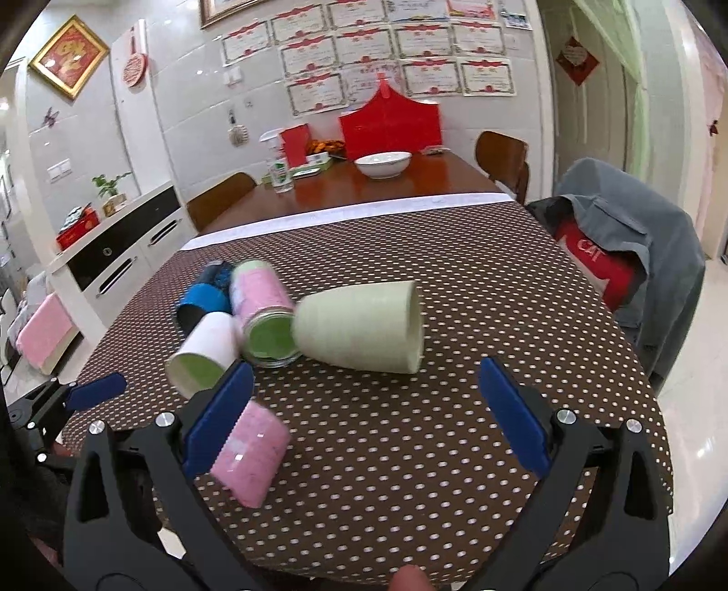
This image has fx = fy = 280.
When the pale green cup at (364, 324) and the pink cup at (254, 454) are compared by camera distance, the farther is the pale green cup.
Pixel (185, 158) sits 1.286 m from the camera.
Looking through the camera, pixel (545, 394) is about 0.189 m away.
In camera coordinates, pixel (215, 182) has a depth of 1.374 m.
